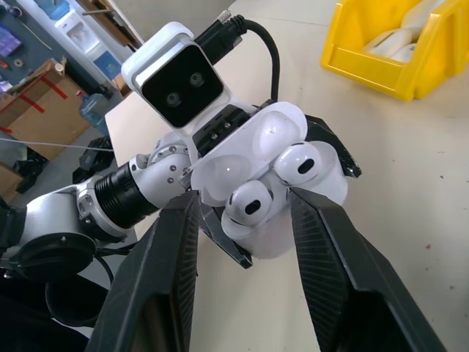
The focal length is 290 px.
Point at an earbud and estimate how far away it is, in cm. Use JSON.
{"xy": [298, 164], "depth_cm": 12.1}
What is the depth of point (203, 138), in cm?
19.0
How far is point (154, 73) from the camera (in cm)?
15.7
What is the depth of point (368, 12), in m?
0.321
